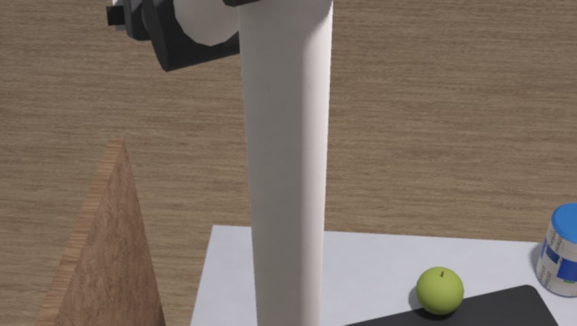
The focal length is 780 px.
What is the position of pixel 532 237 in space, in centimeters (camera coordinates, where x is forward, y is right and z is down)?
(223.9, 69.7, 21.3)

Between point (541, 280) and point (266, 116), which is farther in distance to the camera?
point (541, 280)

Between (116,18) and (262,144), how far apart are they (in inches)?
14.37

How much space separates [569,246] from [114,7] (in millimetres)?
619

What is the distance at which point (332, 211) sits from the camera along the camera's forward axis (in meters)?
2.334

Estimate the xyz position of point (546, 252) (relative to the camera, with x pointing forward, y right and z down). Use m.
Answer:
(1.022, 0.337, 0.118)

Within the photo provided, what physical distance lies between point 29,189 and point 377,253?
1.624 metres

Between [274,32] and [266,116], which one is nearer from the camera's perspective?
[274,32]

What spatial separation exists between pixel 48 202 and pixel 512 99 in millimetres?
1578

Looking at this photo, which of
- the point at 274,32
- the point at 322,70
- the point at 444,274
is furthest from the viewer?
the point at 444,274

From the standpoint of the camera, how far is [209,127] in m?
2.638

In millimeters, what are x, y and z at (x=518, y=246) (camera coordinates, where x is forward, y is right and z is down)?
(1108, 325, 119)

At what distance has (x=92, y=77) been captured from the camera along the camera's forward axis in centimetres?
286.4

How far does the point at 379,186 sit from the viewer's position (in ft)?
7.899

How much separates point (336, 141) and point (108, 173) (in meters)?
1.602

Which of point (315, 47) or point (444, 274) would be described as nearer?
point (315, 47)

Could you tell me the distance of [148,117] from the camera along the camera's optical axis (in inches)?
105.65

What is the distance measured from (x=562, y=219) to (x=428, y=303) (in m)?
0.201

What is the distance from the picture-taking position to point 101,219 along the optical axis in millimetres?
985

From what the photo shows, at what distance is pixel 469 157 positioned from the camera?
98.15 inches

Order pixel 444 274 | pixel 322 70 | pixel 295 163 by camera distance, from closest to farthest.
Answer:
pixel 322 70 → pixel 295 163 → pixel 444 274

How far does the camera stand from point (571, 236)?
3.197 ft

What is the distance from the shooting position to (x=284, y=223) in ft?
1.745
